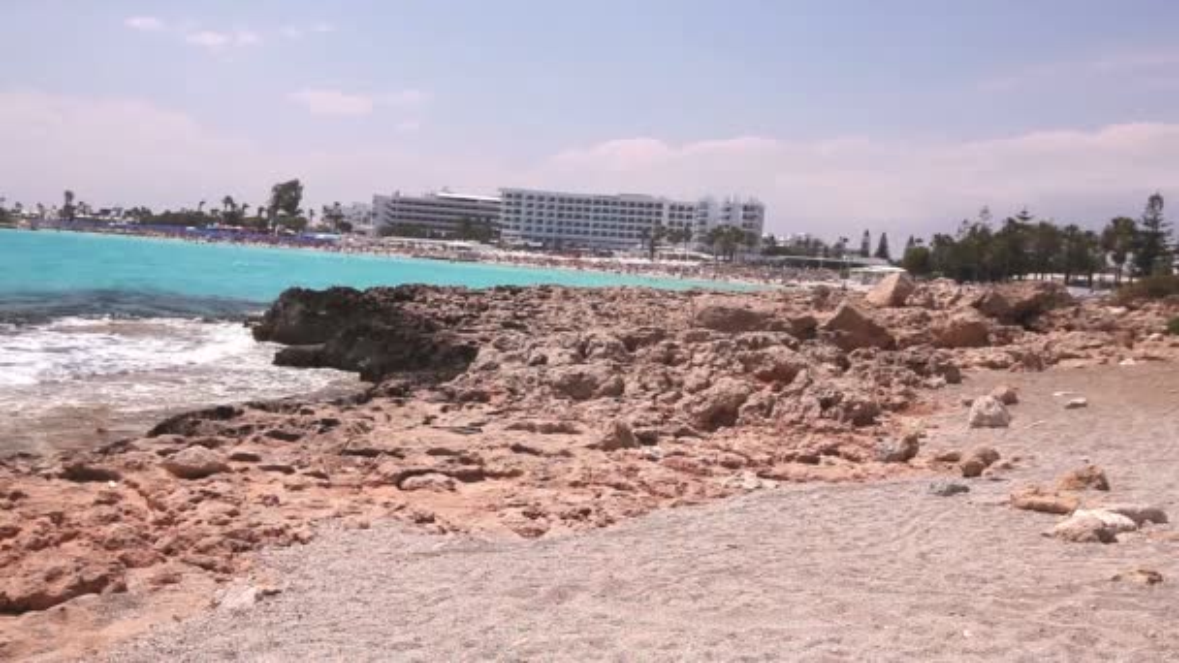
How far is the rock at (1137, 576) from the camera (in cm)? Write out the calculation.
Endpoints: (1111, 575), (1164, 581)
Real size: about 31.5 cm
Size in pixels = sqrt((1164 - 1111)^2 + (581 - 575)^2) = 53 px
Focal length: about 1060 px
Depth = focal length * real size / size in pixels = 1060 * 31.5 / 53 = 630.0 cm
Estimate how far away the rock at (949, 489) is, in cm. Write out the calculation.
Endpoints: (929, 490), (969, 486)
Real size: about 35.8 cm
Size in pixels = sqrt((969 - 929)^2 + (490 - 486)^2) = 40 px
Depth = focal length * real size / size in pixels = 1060 * 35.8 / 40 = 948.7 cm
